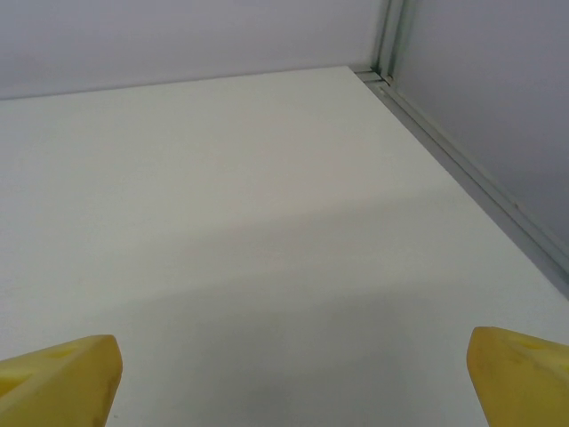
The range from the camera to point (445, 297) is 212 mm.
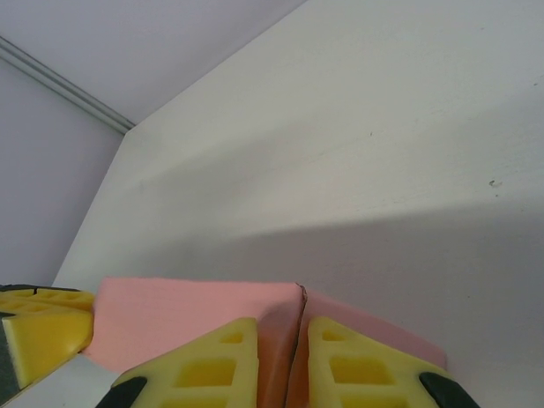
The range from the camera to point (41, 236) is 646 mm.
